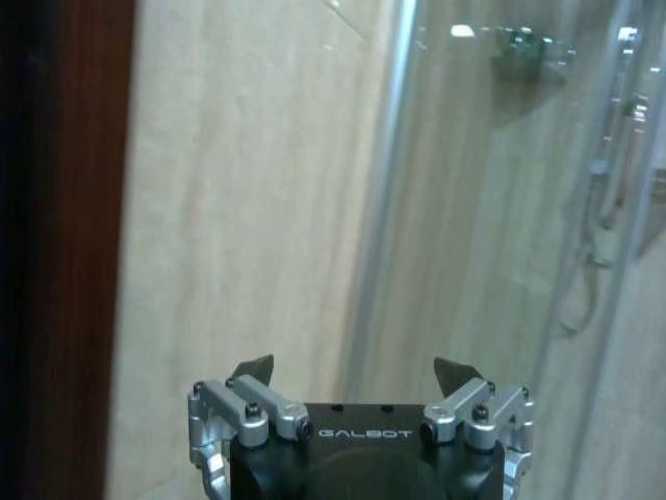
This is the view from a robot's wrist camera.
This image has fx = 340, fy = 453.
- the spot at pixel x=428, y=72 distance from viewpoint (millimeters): 752
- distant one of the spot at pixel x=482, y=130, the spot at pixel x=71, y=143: spot at pixel x=482, y=130
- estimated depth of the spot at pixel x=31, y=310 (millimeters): 320
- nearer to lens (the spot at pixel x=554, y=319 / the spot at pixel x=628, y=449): spot at pixel x=554, y=319
